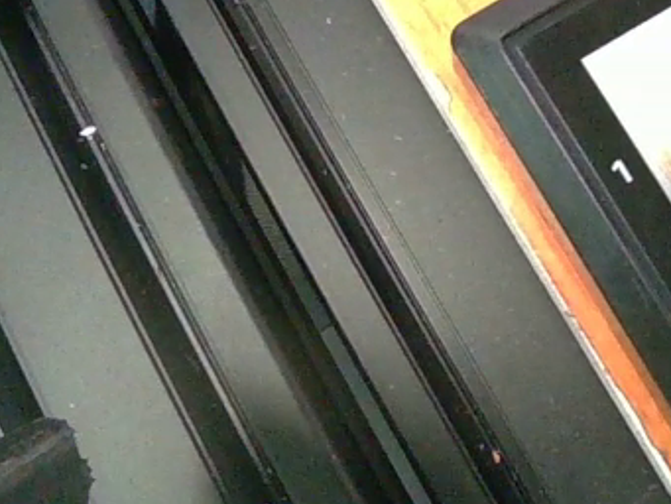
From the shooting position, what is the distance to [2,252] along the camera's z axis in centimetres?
14.2

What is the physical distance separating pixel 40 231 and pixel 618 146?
98mm

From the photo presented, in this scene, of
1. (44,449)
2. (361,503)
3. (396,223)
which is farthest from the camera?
(396,223)

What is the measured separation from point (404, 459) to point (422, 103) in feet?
0.22

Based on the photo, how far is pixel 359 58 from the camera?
0.15 meters

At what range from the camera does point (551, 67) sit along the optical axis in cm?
10.3

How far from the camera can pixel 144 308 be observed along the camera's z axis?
0.448ft

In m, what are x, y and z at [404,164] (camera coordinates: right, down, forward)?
(0.013, -0.017, 0.146)

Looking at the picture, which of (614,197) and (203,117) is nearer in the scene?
(614,197)

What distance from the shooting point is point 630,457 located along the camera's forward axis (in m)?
0.13

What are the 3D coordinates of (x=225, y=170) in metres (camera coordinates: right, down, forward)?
(-0.021, -0.016, 0.154)

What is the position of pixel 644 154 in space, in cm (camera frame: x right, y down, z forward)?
(4.2, -1.3, 10.0)

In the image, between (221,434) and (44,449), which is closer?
(44,449)

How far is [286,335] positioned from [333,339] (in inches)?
0.54

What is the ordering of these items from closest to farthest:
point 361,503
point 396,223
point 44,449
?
point 44,449 < point 361,503 < point 396,223

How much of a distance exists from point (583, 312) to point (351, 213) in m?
0.05

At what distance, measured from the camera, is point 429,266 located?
0.14m

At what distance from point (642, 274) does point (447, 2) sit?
0.06m

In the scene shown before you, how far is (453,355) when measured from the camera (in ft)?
0.47

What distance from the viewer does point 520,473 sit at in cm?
13.9

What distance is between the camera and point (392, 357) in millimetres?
144

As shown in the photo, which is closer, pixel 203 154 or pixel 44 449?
pixel 44 449

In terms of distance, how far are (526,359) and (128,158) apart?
0.257ft
